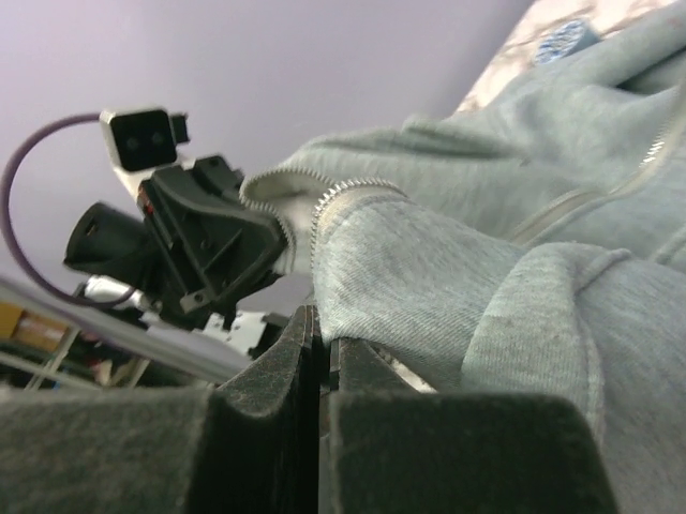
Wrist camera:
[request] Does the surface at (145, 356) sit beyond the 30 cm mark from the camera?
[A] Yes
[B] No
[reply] [A] Yes
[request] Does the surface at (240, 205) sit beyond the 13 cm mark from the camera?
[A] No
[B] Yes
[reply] [B] Yes
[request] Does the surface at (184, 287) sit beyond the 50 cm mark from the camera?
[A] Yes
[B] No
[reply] [B] No
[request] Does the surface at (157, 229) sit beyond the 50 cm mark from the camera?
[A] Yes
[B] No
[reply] [B] No
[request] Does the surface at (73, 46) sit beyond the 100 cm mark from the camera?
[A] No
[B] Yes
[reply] [A] No
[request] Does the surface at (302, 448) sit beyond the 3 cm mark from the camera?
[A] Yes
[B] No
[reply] [A] Yes
